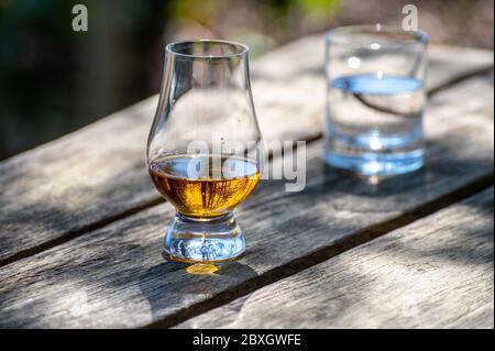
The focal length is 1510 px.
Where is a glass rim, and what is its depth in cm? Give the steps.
Position in the image: (376, 32)
Edge pixels: (327, 32), (428, 35)
Size in pixels = √((428 - 327)² + (35 - 32)²) = 101 px
Real size ≈ 7.0 cm
Depth = focal length × real size / size in pixels = 1510 × 7.0 / 101 = 104.7 cm
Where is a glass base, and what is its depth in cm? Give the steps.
Position in the image: (377, 163)
Edge pixels: (328, 163), (424, 162)
Size in pixels = √((424 - 328)² + (163 - 162)²) = 96 px
Real size ≈ 6.3 cm
Depth = focal length × real size / size in pixels = 1510 × 6.3 / 96 = 99.1 cm
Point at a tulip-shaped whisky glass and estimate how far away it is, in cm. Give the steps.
Position in the image: (206, 147)
Edge pixels: (204, 262), (206, 40)
Size in pixels = √((206 - 204)² + (262 - 40)²) = 222 px
Real size ≈ 12.2 cm
Depth = focal length × real size / size in pixels = 1510 × 12.2 / 222 = 83.0 cm
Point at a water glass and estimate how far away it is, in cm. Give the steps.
Position in the image: (375, 99)
Edge pixels: (375, 25), (375, 176)
Size in pixels = 176 - 25 = 151 px
Real size ≈ 10.1 cm
Depth = focal length × real size / size in pixels = 1510 × 10.1 / 151 = 101.0 cm
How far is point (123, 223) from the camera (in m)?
0.892
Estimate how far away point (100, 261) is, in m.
0.834
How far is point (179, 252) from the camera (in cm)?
83.3
